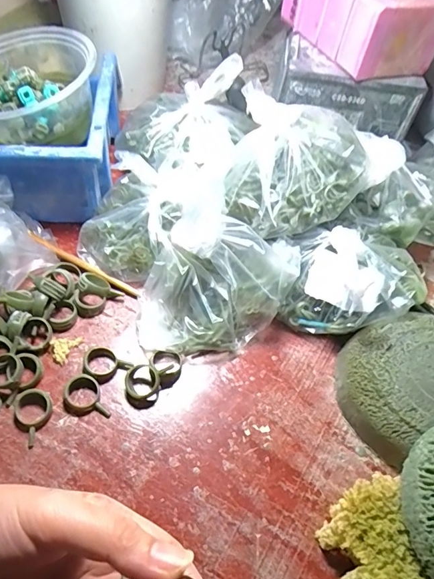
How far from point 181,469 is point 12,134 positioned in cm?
27.2

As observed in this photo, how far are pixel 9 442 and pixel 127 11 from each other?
0.374 m

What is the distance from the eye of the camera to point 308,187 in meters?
0.297

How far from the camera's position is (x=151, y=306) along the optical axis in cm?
29.7

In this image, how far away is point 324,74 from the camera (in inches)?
13.87

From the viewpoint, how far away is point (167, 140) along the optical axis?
353mm

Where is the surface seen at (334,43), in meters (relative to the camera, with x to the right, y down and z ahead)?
(0.094, -0.200, 0.363)

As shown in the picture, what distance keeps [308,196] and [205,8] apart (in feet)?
0.994

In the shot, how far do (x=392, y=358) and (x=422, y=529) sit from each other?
10.3cm

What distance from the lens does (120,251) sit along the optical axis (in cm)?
30.9

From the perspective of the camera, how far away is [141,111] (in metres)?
0.376

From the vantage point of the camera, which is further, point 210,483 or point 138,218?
point 138,218

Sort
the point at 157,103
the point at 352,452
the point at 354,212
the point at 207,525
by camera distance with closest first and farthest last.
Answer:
the point at 207,525 → the point at 352,452 → the point at 354,212 → the point at 157,103

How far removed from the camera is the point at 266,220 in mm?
298

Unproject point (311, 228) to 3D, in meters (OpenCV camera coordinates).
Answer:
(0.067, -0.042, 0.305)

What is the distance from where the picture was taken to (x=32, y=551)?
154mm

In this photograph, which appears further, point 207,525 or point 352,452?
point 352,452

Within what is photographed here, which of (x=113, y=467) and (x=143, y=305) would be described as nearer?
(x=113, y=467)

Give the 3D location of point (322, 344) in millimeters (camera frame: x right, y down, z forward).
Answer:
(78, 43, 312)

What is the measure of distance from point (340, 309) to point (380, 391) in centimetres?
6.3

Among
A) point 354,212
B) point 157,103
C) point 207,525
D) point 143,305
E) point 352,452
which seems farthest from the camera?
point 157,103

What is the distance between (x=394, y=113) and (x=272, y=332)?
21.6 centimetres

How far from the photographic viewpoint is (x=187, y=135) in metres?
0.362
